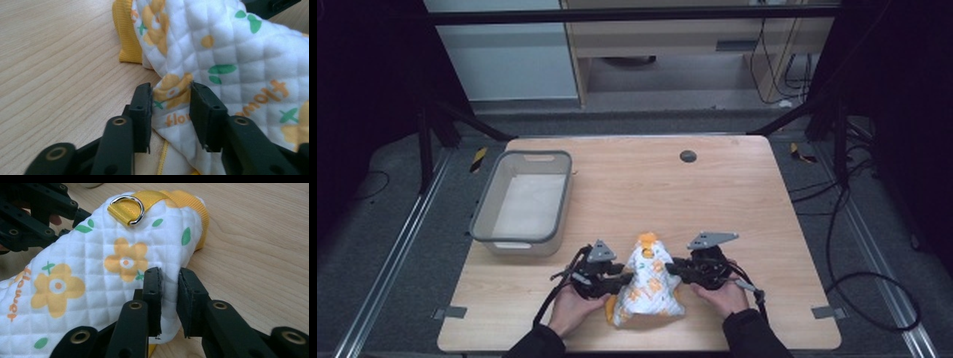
Operator: From the camera's point of view, is the spot at pixel (52, 279) more than 2 inches away?
Robot: yep
Operator: closer to camera: the spot at pixel (89, 276) or the spot at pixel (222, 283)?
Robot: spot at pixel (89, 276)
Operator: nearer the camera? the spot at pixel (47, 286) or the spot at pixel (204, 329)
Robot: spot at pixel (204, 329)
Operator: what depth is the spot at pixel (13, 211) at
Use inches. A rough figure will do. Leave out the unit.
Robot: 5
Operator: Say how far the spot at pixel (52, 279) is from the spot at pixel (204, 329). Use inches. A rough figure will do. Leave out the unit.
Robot: 4
Operator: Tell me the distance from the viewpoint to the spot at pixel (239, 217). Use inches. A rough figure will do. Leave out the unit.
Robot: 7
